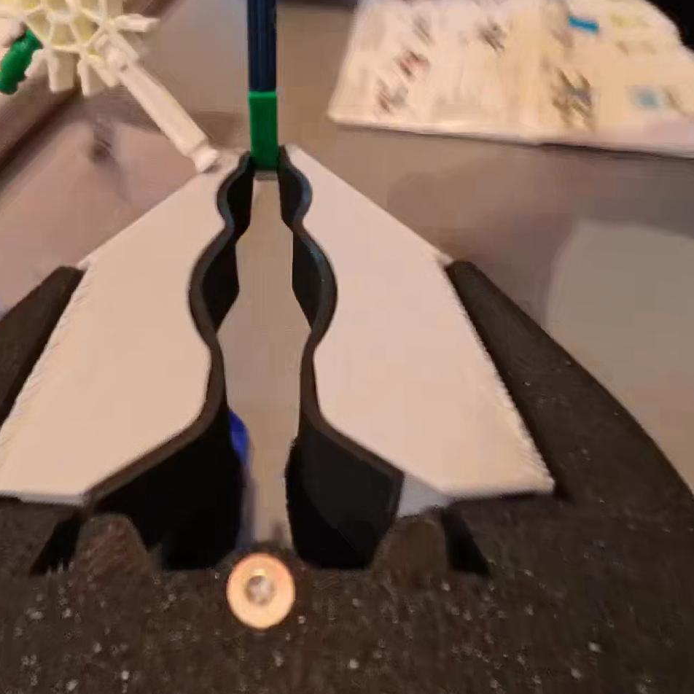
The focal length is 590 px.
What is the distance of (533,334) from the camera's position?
0.088 metres

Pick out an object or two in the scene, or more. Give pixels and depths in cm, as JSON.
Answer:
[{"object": "paper booklet", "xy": [536, 75], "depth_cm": 42.5}, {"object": "green stub", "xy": [14, 63], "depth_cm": 9.7}, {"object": "grey table", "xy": [520, 234], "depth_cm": 37.6}]

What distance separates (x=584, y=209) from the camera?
38.4cm

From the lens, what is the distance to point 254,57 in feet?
0.364

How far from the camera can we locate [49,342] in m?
0.078

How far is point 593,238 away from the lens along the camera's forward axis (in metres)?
0.376

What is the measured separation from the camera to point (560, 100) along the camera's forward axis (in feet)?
1.378

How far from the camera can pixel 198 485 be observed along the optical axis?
0.076 metres

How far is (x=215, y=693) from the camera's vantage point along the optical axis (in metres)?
0.052

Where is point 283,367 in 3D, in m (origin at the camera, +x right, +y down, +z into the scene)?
(-0.038, 0.006, 0.337)
